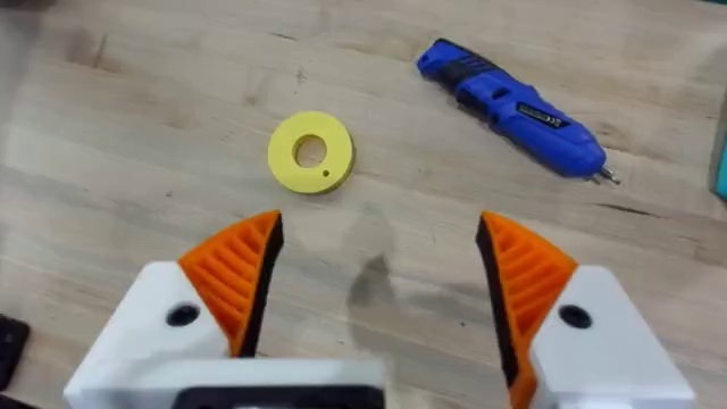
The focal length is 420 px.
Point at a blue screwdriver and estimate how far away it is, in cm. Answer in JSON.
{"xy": [503, 100], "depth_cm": 40.2}
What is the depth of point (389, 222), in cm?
42.8
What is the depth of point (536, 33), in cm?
45.4
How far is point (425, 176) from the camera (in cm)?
43.3
